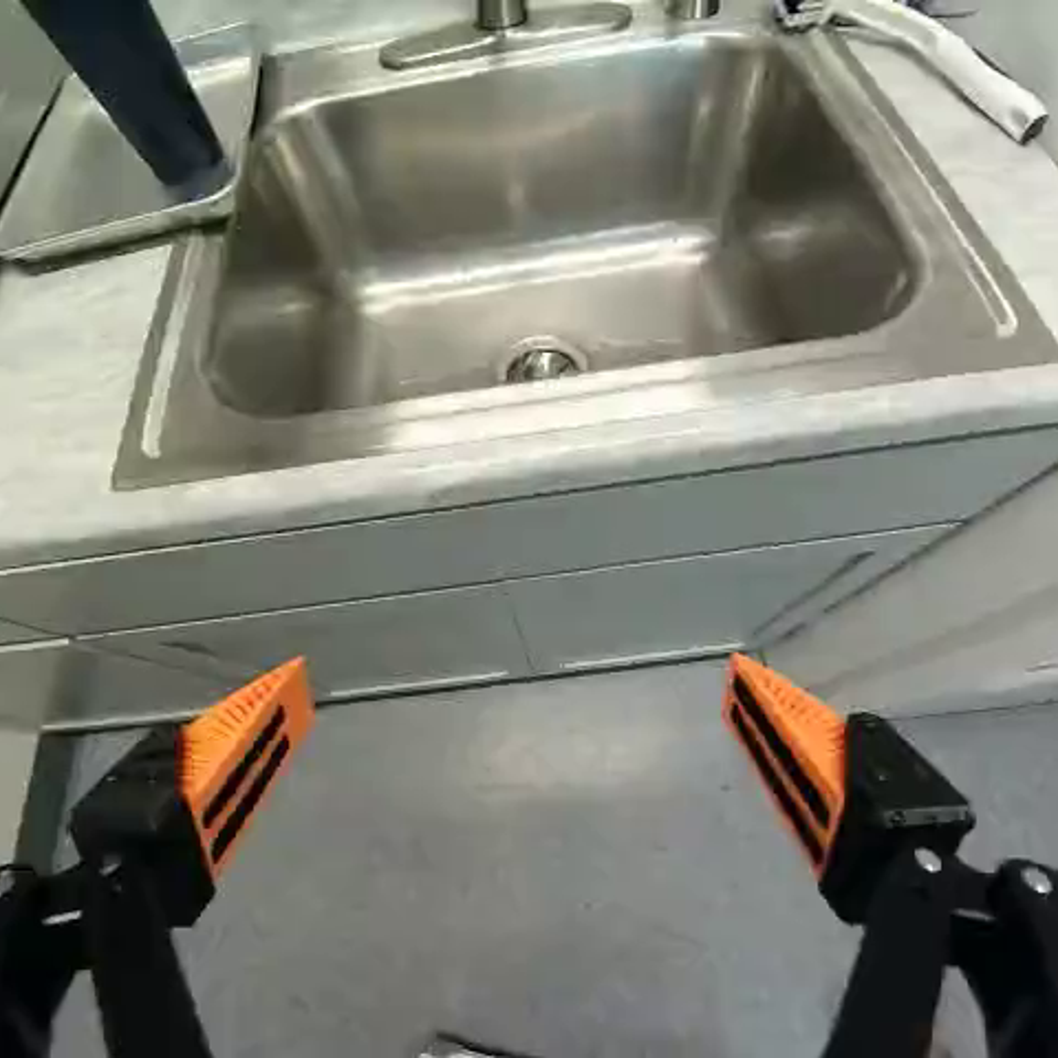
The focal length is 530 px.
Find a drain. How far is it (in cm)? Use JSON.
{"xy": [538, 358], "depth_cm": 59.4}
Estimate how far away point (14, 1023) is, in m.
0.086
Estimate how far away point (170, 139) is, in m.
0.392
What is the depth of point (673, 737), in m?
0.853
